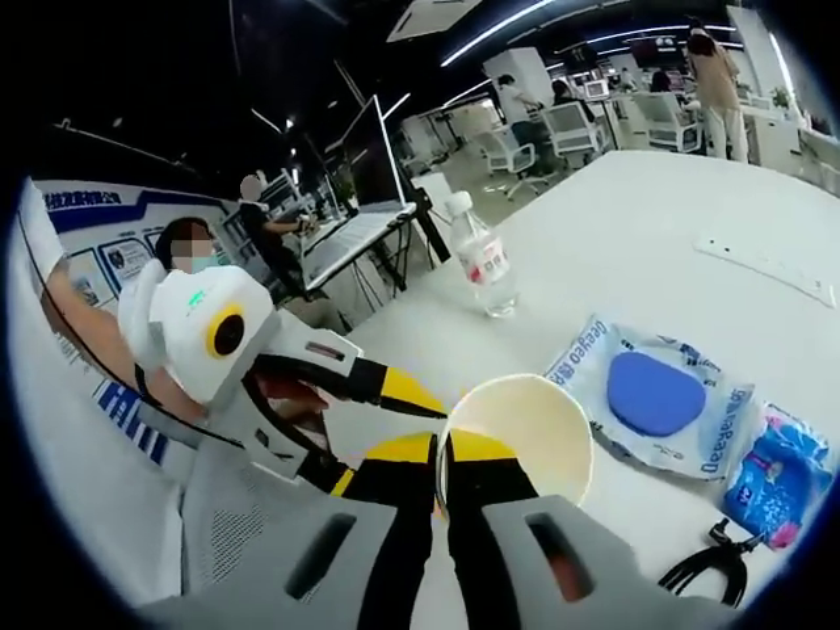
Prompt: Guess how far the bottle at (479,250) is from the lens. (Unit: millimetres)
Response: 317 mm

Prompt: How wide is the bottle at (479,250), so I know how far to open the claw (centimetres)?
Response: 5.5 cm

